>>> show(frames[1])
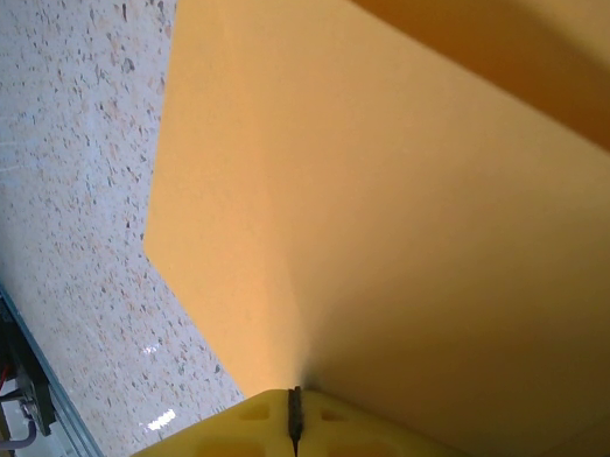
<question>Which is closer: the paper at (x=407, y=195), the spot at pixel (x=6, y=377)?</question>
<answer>the paper at (x=407, y=195)</answer>
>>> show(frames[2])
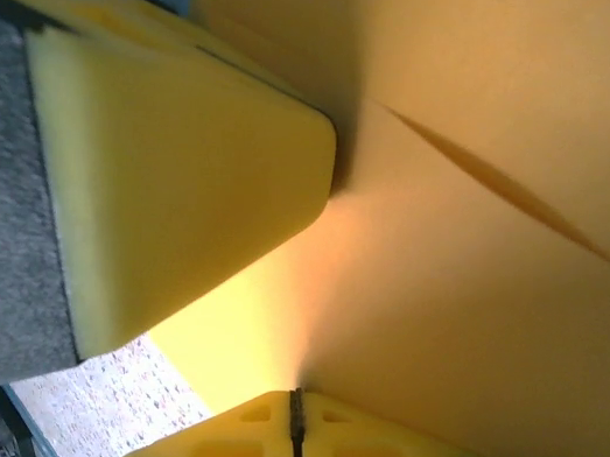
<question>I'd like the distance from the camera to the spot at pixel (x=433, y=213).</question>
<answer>2.4 inches</answer>
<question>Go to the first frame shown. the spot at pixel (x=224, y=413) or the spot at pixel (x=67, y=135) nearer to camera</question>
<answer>the spot at pixel (x=224, y=413)</answer>
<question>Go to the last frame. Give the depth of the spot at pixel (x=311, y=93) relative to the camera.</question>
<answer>2.8 inches</answer>
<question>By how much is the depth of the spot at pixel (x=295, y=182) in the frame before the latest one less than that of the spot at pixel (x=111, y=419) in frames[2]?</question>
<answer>4.0 inches</answer>
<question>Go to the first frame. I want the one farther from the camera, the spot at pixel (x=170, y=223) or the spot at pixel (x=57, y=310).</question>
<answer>the spot at pixel (x=57, y=310)</answer>
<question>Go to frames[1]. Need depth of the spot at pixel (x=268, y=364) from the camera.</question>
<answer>3.9 inches</answer>
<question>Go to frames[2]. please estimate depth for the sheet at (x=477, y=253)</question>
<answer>2.3 inches</answer>
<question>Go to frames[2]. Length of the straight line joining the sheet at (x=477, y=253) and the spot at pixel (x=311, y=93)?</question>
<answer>1.3 inches</answer>
